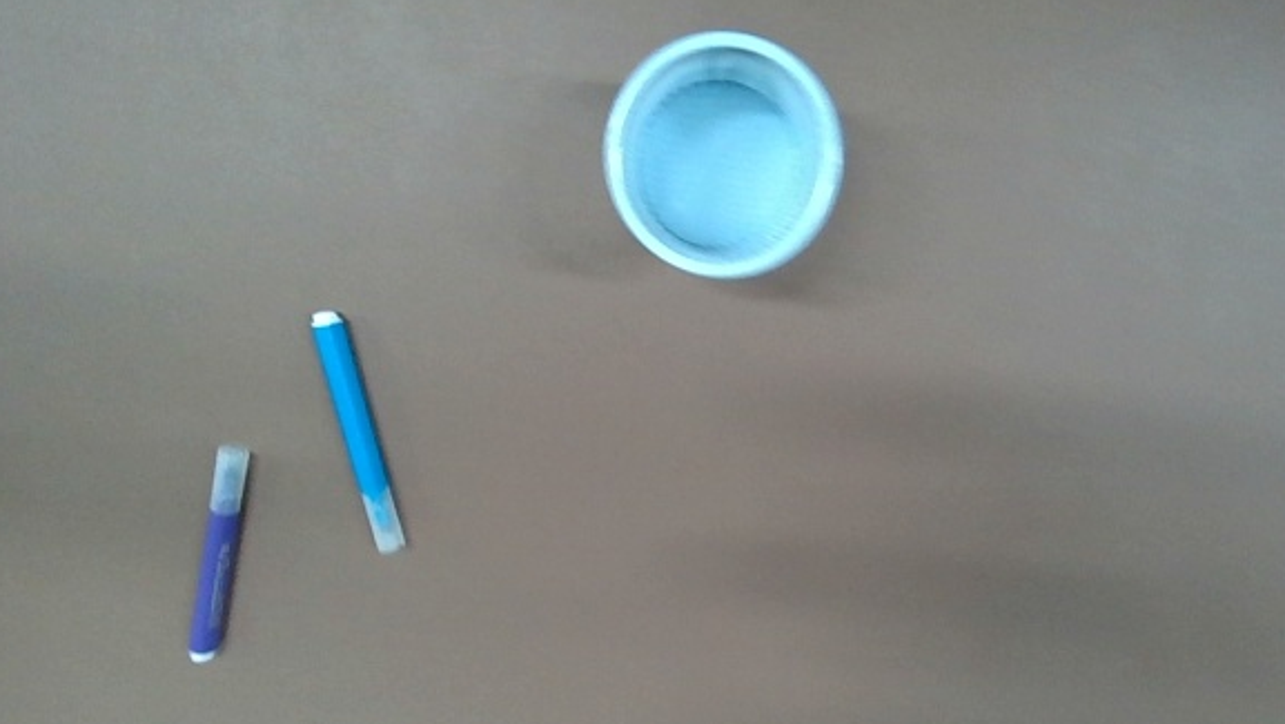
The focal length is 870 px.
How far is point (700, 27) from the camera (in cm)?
40.3
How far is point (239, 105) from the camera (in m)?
0.41
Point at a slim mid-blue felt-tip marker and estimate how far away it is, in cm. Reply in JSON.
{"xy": [332, 333], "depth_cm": 43.5}
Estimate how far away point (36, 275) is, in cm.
43.7
